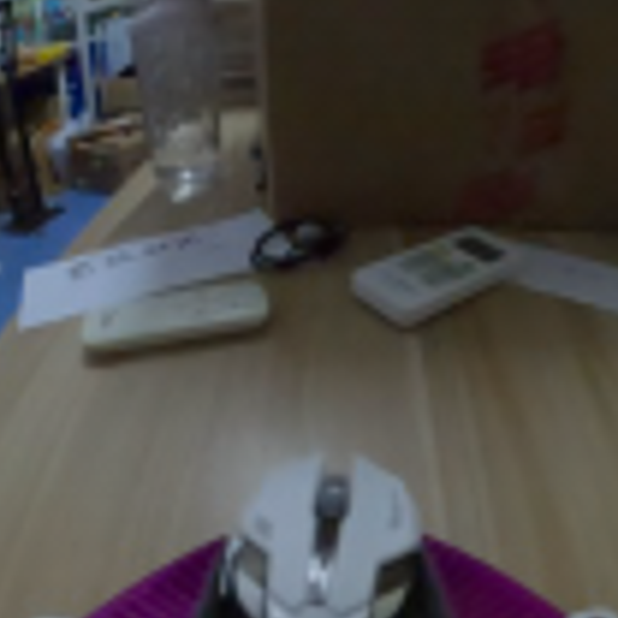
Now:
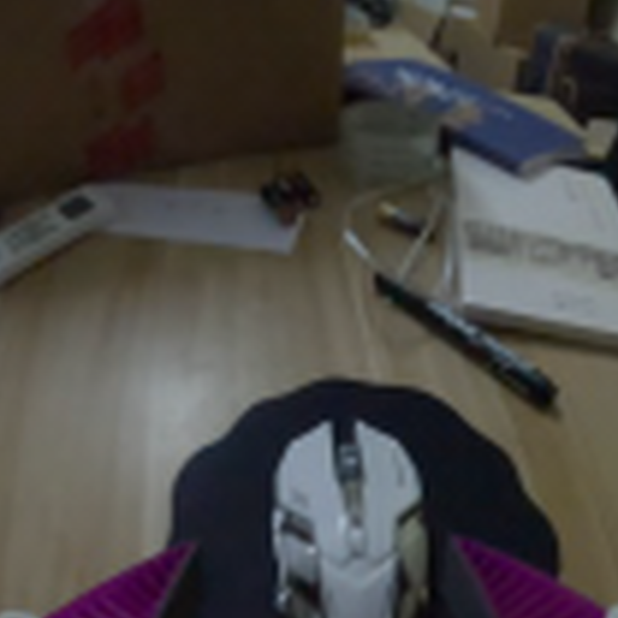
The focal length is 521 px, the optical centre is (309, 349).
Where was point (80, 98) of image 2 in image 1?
[478, 124]
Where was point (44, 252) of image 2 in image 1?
[465, 293]
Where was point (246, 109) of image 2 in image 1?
[617, 184]
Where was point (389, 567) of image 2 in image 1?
moved
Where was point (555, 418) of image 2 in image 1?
out of view
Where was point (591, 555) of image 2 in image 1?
out of view
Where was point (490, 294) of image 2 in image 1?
out of view
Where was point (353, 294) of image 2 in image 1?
out of view
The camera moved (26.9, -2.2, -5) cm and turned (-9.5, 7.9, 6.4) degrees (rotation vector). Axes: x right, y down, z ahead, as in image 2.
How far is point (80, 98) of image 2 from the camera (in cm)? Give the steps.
Match in image 1: (478, 124)
Lens distortion: too large to triangulate
Depth ≈ 40.0 cm
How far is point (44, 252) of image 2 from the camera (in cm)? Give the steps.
Match in image 1: (465, 293)
Lens distortion: too large to triangulate
Depth ≈ 38.6 cm
